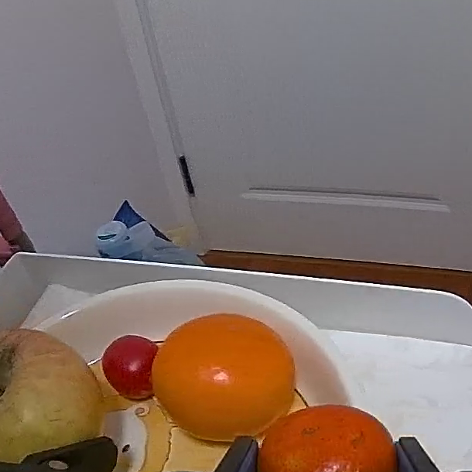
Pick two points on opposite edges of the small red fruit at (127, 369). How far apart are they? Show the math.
Actual size: about 3.0 cm
Endpoints: (124, 397), (131, 335)
Apparent size = sqrt((131 - 124)^2 + (397 - 335)^2) = 62 px
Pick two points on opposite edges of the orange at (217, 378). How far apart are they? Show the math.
Actual size: about 5.9 cm
Endpoints: (155, 393), (293, 360)
Apparent size = sqrt((293 - 155)^2 + (393 - 360)^2) = 142 px
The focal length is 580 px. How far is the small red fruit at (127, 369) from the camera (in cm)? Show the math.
Distance from the camera = focal length * actual size / apparent size = 580 * 3.0 / 62 = 28.1 cm
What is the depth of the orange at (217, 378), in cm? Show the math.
Distance from the camera = focal length * actual size / apparent size = 580 * 5.9 / 142 = 24.1 cm
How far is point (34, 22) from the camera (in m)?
0.817
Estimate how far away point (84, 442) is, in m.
0.203
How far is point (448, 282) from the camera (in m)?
1.364
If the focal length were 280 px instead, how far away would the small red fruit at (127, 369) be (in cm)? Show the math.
Distance from the camera = focal length * actual size / apparent size = 280 * 3.0 / 62 = 13.5 cm
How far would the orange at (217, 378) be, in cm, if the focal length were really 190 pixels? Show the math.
Distance from the camera = focal length * actual size / apparent size = 190 * 5.9 / 142 = 7.9 cm
